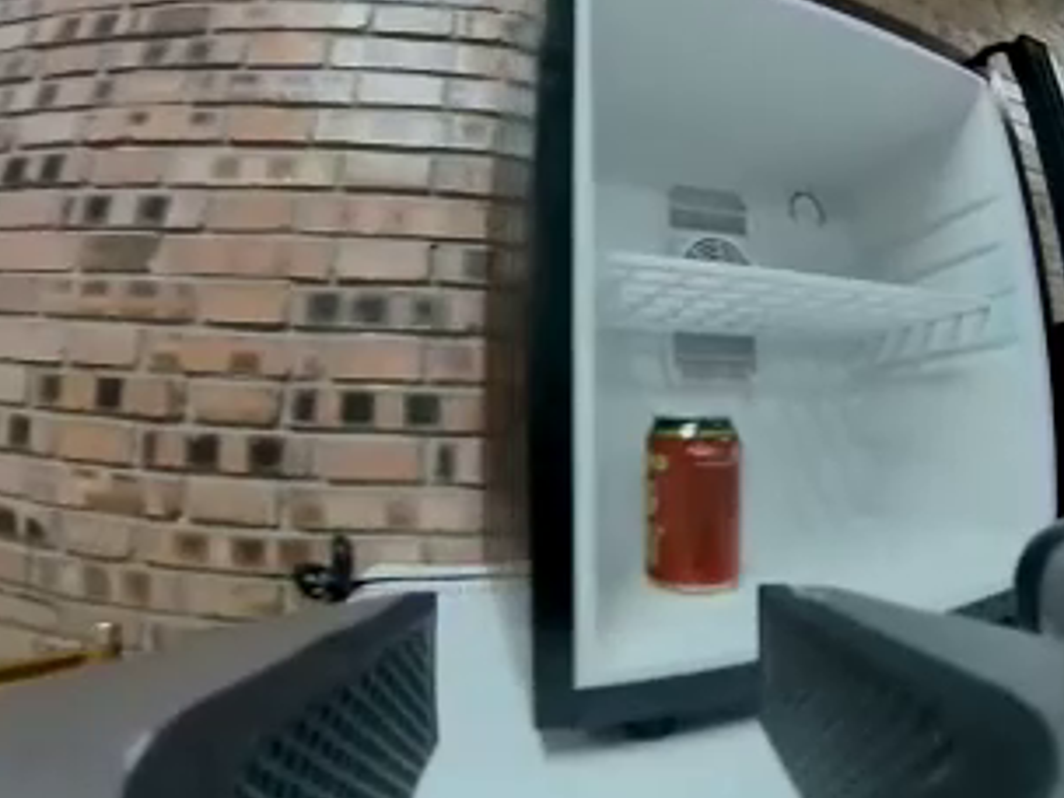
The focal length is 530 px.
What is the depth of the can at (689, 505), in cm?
33.5
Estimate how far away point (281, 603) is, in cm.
53.5
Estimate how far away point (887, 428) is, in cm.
48.1
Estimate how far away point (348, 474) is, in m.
0.575
